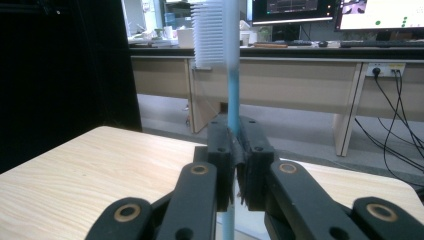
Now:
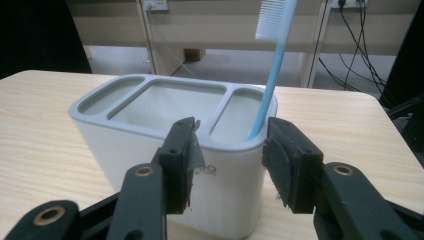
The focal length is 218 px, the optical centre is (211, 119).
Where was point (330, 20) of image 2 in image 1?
[365, 86]
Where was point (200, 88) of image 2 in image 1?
hidden
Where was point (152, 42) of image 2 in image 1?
[193, 95]
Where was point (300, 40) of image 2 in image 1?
[334, 102]
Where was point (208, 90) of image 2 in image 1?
hidden
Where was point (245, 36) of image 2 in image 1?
[277, 94]
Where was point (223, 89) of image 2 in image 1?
hidden
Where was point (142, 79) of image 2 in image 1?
hidden
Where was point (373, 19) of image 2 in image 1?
[410, 87]
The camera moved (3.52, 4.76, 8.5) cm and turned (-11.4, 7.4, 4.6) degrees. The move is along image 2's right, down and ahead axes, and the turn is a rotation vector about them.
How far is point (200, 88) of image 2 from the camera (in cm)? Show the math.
Match in image 1: hidden, so can't triangulate
Depth ≈ 18.5 cm
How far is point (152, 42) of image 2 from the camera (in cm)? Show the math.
Match in image 1: (193, 95)
Lens distortion: small
With the camera's turn undone = (193, 95) rotated by (11.4, -7.4, -4.6) degrees = (159, 51)
Shift in y = 51 − 42 = 9 px, too small to triangulate
Depth ≈ 163.3 cm
